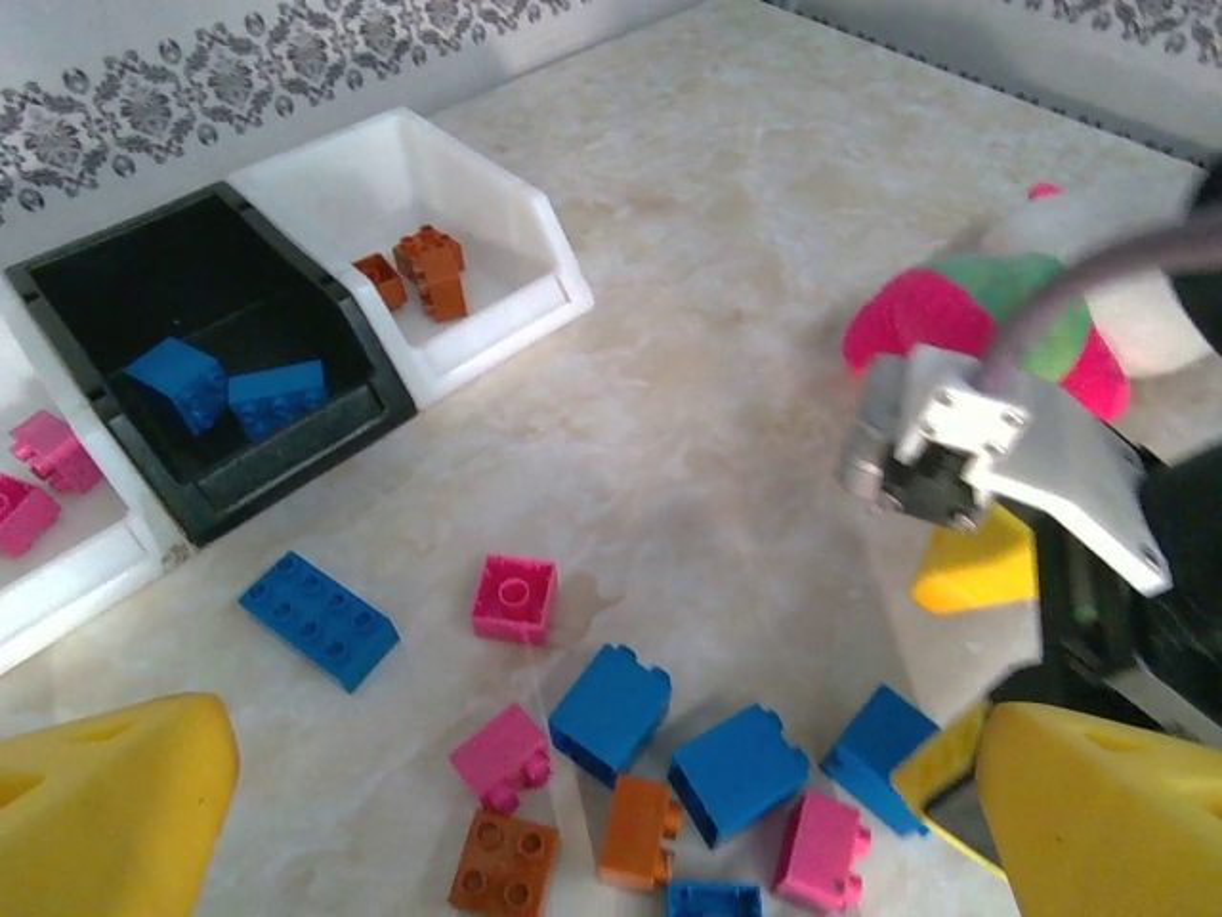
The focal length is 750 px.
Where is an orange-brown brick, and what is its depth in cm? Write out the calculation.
Pixel: (430, 262)
Edges: (417, 287), (462, 259)
Size in pixels = √((462 − 417)² + (287 − 259)²) = 53 px
Physical size ≈ 3.2 cm
Distance = focal length × physical size ÷ size in pixels = 750 × 3.2 ÷ 53 = 45.3 cm
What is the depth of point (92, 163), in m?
0.491
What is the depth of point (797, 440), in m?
0.401
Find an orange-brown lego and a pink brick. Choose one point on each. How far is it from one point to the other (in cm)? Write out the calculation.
Orange-brown lego: at (506, 864), depth ≈ 26.0 cm
Pink brick: at (503, 763), depth ≈ 27.0 cm
Offset across the image ≈ 3.1 cm
Depth offset = 27.0 − 26.0 = 1.0 cm
Total distance = √(offset across the image² + depth offset²) = √(3.1² + 1.0²) = 3.3 cm
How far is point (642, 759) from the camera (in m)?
0.300
